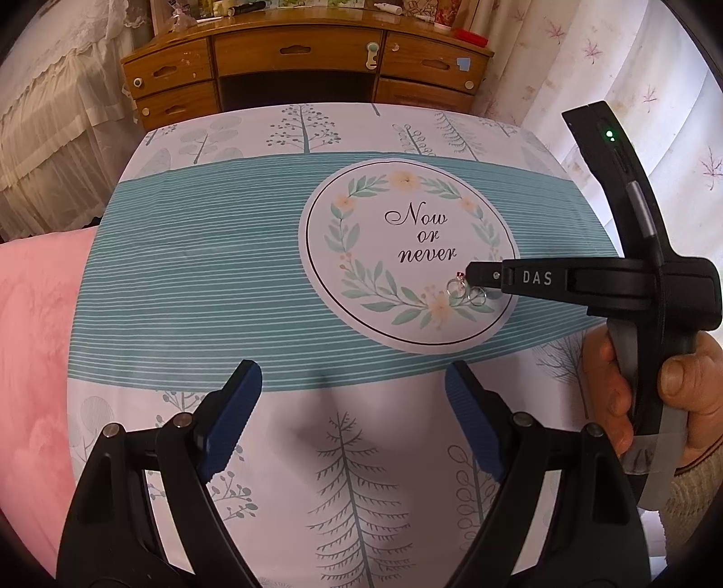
> Give me the range from the camera to the wooden dresser located at (x=303, y=64). In millimeters, please. Format: JSON
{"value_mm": 615}
> I want to know how far the printed tablecloth located at (x=203, y=271) is from pixel (x=247, y=452). In millimeters, please. Format: JSON
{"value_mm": 136}
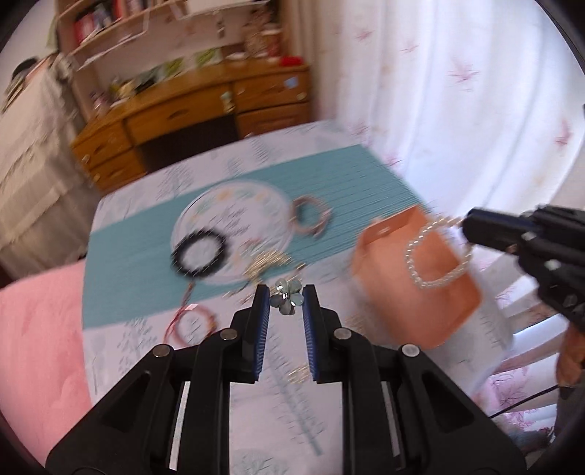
> Give me the range from the camera to pixel (x=177, y=182). In millimeters, please. Format: JSON
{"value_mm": 433}
> I want to know how far the pale green flower brooch located at (x=287, y=300) is from the open orange box located at (x=410, y=284). In millimeters, please. Format: JSON
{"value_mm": 215}
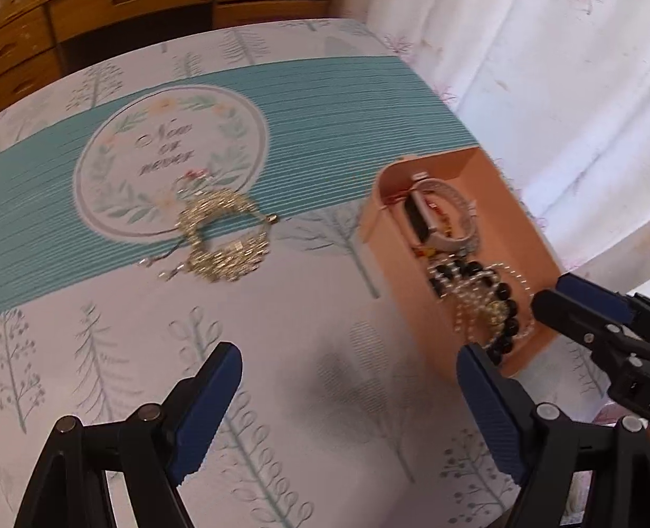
> Give me the range from the camera to the pink tray located at (x=516, y=260). In millimeters, please. Format: JSON
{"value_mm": 261}
> I want to know how far pixel (x=86, y=377) is from pixel (x=83, y=257). In millimeters, please. Format: JSON
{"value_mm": 97}
